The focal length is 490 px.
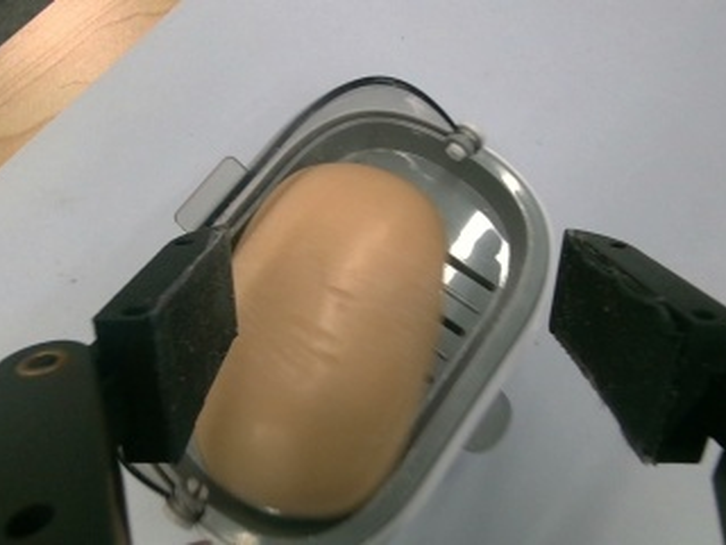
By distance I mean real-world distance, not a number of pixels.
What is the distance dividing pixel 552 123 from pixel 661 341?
14.6 cm

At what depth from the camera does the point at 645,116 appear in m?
0.197

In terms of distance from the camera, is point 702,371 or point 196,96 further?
point 196,96

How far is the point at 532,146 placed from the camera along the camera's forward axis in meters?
0.194

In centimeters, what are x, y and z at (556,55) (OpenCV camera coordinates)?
(8.1, -9.0, 20.4)

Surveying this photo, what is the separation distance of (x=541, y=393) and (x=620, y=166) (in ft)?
0.310

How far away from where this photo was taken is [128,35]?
0.219 meters

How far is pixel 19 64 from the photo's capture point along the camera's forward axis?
0.217 meters

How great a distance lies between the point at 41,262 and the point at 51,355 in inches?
5.26

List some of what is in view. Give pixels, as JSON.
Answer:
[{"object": "tan roll", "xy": [325, 341]}]

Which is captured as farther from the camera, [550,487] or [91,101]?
[91,101]

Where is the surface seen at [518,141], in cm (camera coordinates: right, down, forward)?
(6.2, -5.2, 19.5)

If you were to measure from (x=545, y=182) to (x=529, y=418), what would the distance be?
0.089m

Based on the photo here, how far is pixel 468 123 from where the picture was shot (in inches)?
7.75

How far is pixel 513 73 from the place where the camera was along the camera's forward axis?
20.2 cm

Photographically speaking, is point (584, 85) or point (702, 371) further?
point (584, 85)

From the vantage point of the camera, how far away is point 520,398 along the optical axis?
173 mm

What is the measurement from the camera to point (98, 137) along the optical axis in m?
0.192
